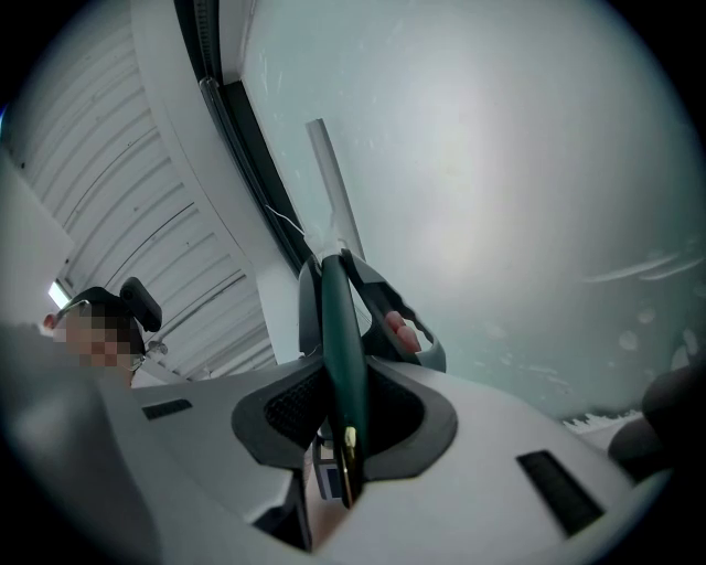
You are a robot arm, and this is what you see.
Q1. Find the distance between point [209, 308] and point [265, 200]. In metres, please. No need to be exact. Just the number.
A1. 1.7

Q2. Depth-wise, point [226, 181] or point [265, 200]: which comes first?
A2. point [265, 200]

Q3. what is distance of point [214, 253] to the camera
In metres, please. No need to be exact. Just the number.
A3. 1.2

